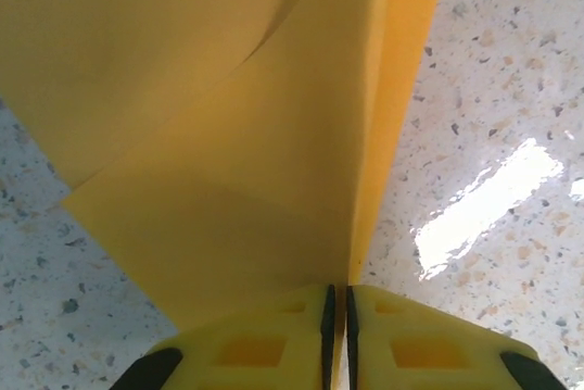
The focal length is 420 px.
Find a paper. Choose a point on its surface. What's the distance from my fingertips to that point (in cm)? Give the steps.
Where the fingertips would meet: at (340, 305), depth ≈ 9.3 cm
Paper: at (231, 124), depth ≈ 9.3 cm
Ahead = object depth - fingertip depth = 9.3 - 9.3 = 0.0 cm
Right of the fingertips ≈ -2.4 cm
Down from the fingertips ≈ -4.0 cm
Total distance = √(ahead² + right² + down²) = √(0.0² + (-2.4)² + (-4.0)²) = 4.7 cm
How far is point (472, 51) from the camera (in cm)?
9.6
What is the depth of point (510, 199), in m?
0.101
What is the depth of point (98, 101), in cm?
9.1
